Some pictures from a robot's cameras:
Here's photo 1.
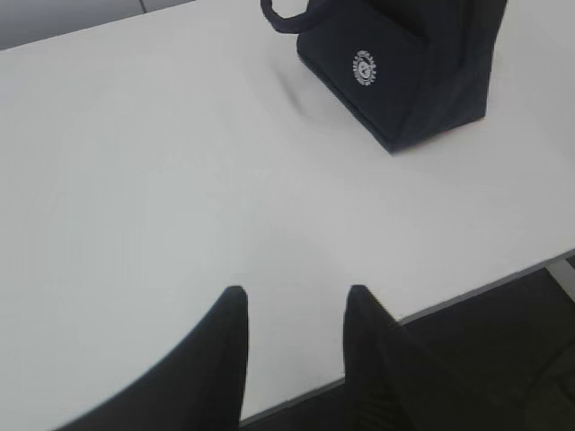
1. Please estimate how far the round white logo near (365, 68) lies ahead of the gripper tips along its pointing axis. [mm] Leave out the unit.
365
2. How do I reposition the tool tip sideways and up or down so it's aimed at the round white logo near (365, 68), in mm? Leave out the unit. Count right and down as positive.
(+74, -40)
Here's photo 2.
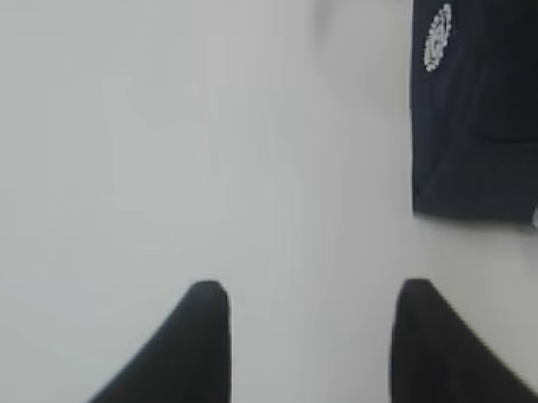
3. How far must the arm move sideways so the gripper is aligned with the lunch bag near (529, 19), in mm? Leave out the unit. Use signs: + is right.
+88
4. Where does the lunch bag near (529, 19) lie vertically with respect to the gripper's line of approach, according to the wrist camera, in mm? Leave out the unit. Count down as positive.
-9
